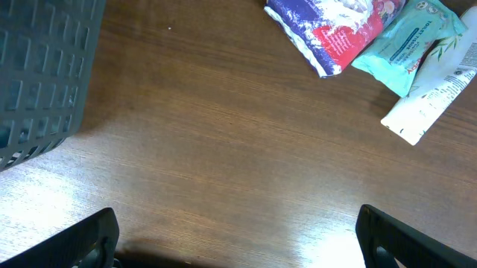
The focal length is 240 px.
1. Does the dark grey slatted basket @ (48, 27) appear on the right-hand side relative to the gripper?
nope
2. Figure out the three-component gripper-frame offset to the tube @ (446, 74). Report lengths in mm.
right: 274 millimetres, up: 5 millimetres and forward: 250 millimetres
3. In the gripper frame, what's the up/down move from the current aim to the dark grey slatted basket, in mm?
up: 64 millimetres
